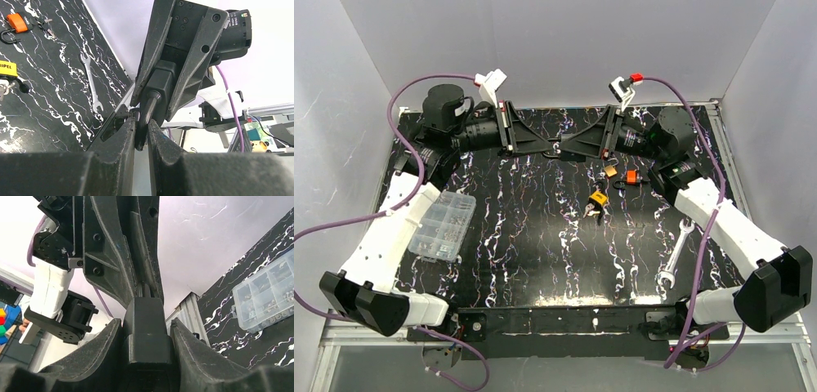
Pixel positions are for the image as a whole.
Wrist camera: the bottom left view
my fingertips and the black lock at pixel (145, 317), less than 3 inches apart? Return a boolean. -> true
